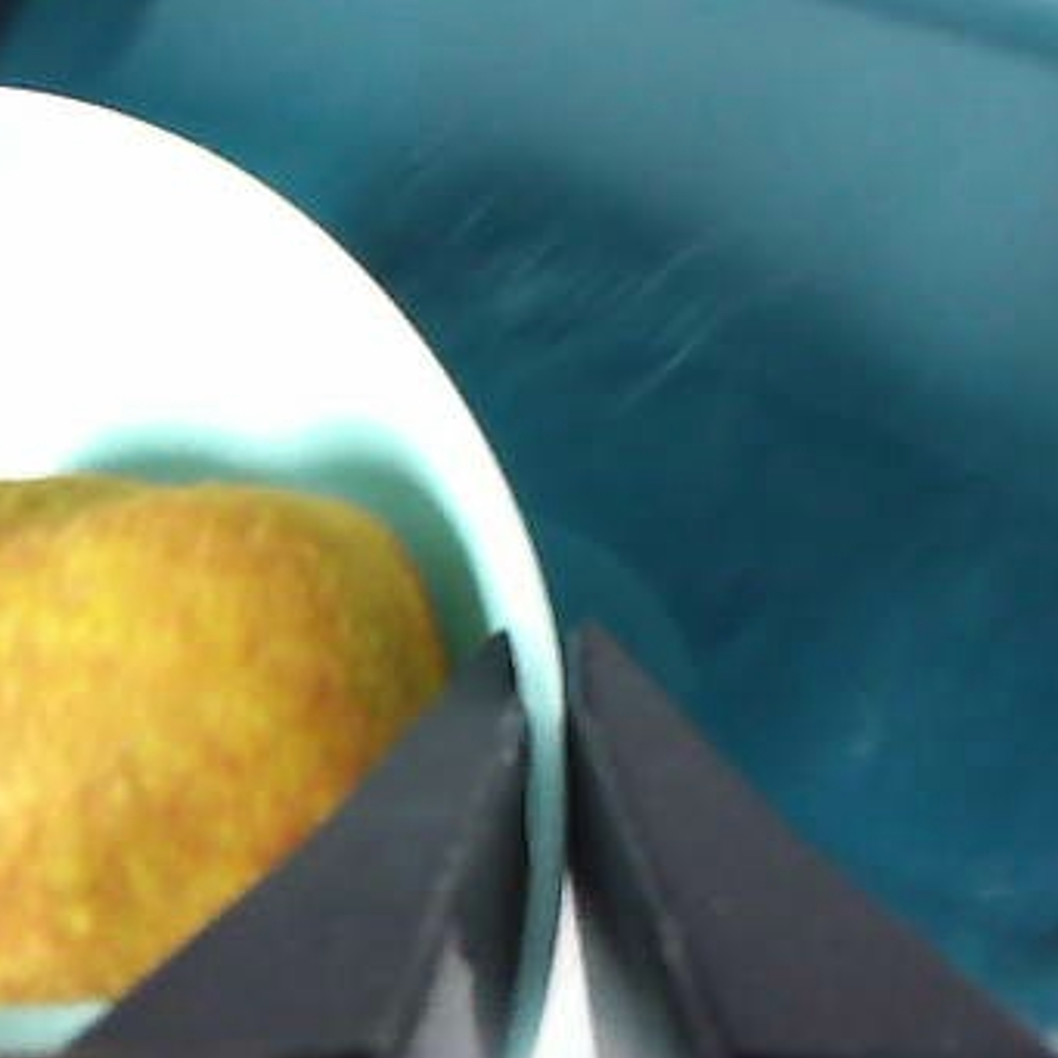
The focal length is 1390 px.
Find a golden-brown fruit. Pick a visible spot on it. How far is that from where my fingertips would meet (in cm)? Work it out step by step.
Where the fingertips would meet: at (553, 676), depth ≈ 12.3 cm
Golden-brown fruit: at (72, 702), depth ≈ 12.1 cm
Forward = object depth - fingertip depth = 12.1 - 12.3 = -0.2 cm
Right of the fingertips ≈ -4.1 cm
Down from the fingertips ≈ 0.2 cm
Straight-line distance = √(forward² + right² + down²) = √((-0.2)² + (-4.1)² + 0.2²) = 4.1 cm
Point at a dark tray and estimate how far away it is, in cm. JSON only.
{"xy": [901, 311], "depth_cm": 23.8}
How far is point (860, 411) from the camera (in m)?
0.235
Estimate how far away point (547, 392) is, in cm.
24.3
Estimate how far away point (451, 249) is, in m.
0.252
